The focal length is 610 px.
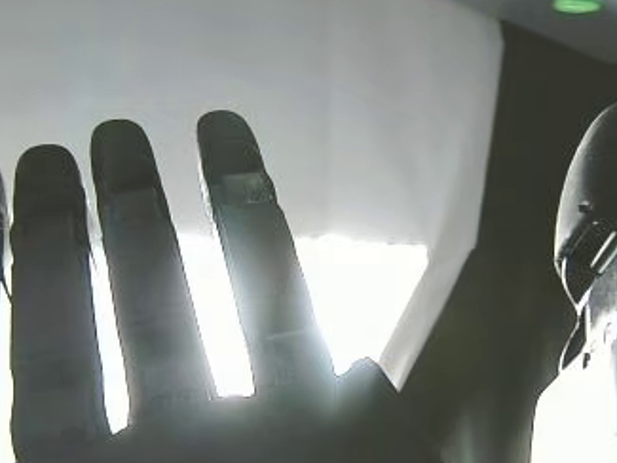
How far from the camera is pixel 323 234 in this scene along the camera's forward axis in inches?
20.26

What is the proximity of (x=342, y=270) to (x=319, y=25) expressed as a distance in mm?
199

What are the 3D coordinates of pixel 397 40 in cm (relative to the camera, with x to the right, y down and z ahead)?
(7.5, -15.9, 53.7)

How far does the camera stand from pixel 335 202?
517 millimetres

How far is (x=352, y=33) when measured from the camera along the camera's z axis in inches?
19.65

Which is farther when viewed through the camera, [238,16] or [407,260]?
[407,260]

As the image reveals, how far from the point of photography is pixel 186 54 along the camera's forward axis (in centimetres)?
40.3

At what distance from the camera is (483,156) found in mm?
659

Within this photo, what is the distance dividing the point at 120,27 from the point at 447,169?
1.162 feet

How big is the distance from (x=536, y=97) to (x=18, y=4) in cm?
55.8

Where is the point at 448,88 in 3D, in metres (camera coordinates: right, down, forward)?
(0.133, -0.134, 0.596)

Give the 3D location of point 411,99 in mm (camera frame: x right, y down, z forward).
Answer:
(91, -116, 562)

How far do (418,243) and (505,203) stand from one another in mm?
163

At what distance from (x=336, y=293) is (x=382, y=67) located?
0.195 meters

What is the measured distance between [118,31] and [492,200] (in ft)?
1.501

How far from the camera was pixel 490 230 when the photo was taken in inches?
27.61

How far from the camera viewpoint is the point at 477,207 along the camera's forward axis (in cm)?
67.0

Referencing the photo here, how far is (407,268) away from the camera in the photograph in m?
0.607

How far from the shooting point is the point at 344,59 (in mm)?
499
